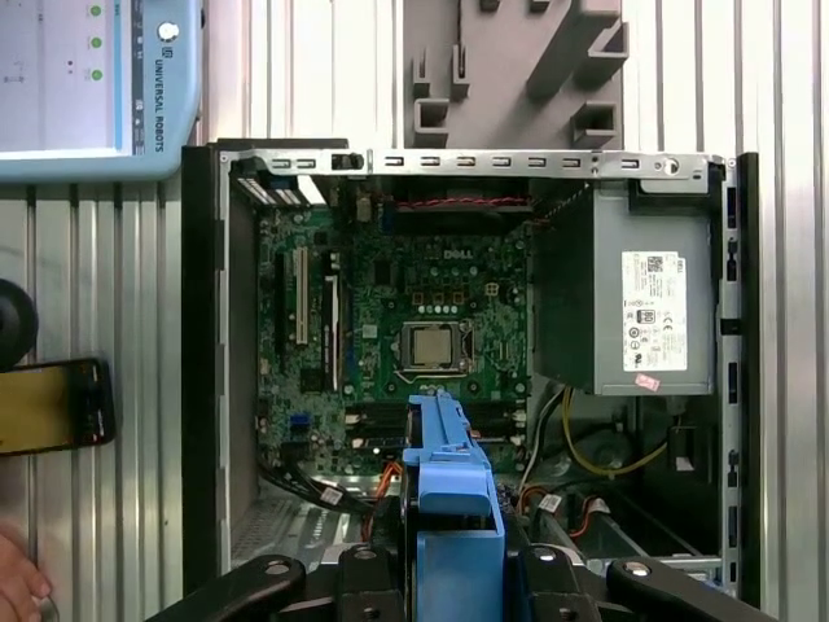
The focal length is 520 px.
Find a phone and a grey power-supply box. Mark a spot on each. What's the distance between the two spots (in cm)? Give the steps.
Phone: pixel (56, 404), depth: about 45.8 cm
Grey power-supply box: pixel (626, 288), depth: about 33.2 cm
Difference in the image plane: about 47.0 cm
Depth difference = 45.8 - 33.2 = 12.6 cm
Straight-line distance = sqrt(difference in the image plane^2 + depth difference^2) = sqrt(47.0^2 + 12.6^2) = 48.7 cm
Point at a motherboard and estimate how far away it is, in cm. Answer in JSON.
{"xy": [378, 316], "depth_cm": 46.5}
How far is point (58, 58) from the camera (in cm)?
44.2
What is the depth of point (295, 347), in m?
0.461
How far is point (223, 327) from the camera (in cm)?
31.2
